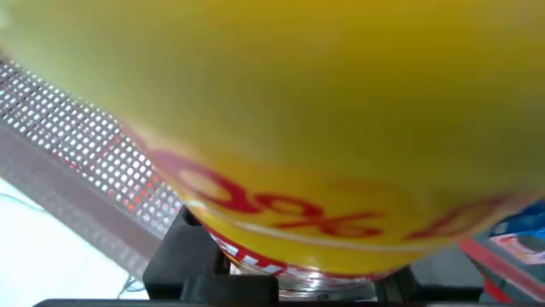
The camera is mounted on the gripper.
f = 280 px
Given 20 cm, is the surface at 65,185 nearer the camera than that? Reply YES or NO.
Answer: NO
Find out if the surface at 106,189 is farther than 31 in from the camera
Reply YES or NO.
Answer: NO
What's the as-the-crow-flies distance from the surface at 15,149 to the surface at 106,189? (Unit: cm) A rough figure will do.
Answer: 12 cm
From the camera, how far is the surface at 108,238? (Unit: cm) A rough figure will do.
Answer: 32 cm
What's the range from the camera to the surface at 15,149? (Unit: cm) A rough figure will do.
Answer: 33 cm
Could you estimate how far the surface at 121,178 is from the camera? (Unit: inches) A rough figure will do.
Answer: 13 in
